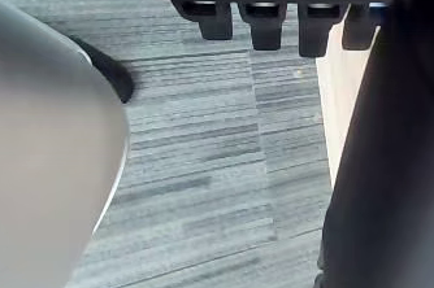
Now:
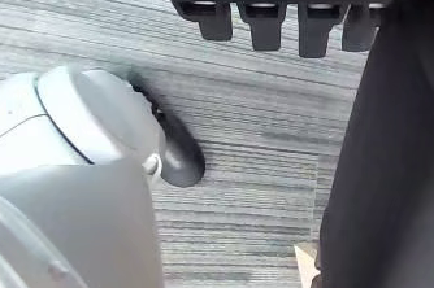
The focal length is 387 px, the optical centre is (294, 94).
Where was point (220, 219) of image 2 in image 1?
[164, 134]
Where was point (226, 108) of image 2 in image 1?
[138, 24]
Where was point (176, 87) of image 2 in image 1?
[75, 13]
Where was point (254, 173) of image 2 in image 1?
[186, 83]
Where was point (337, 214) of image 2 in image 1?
on the gripper
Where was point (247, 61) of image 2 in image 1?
out of view
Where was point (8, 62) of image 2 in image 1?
out of view
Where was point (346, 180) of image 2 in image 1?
on the gripper
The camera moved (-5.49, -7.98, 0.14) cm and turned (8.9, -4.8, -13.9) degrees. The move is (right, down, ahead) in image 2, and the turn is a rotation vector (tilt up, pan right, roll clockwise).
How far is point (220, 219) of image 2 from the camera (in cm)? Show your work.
Match in image 1: (164, 134)
Lens distortion: small
Without the rotation = (164, 134) rotated by (-8.9, 4.8, 13.9) degrees = (184, 165)
Parallax in y = 165 - 219 = -54 px
Pixels from centre = 165 - 94 = 71 px
Depth = (focal length * move down - pixels from centre * move ahead) / parallax = (387 * (-7.98) - 71 * 0.14) / (-54) = (-3088.26 - 9.94) / (-54) = -3098.2 / (-54) = 57.4 cm
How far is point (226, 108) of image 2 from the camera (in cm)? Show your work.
Match in image 1: (138, 24)
Lens distortion: small
Without the rotation = (138, 24) rotated by (-8.9, 4.8, 13.9) degrees = (190, 56)
Parallax in y = 56 - 108 = -52 px
Pixels from centre = 56 - 94 = -38 px
Depth = (focal length * move down - pixels from centre * move ahead) / parallax = (387 * (-7.98) - (-38) * 0.14) / (-52) = (-3088.26 - (-5.32)) / (-52) = -3082.94 / (-52) = 59.3 cm
